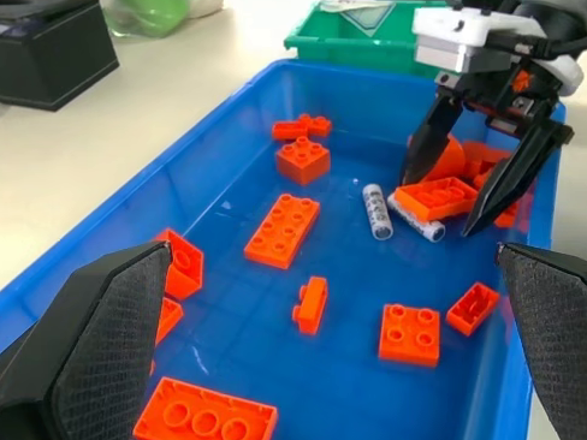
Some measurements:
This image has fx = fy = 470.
The orange brick near (x=409, y=339) — how wide is it in reality in centimetres? Roughly is fine.
-> 3 cm.
Depth estimate for the orange brick near (x=409, y=339), please.
A. 11 cm
B. 24 cm
C. 2 cm
D. 5 cm
-> B
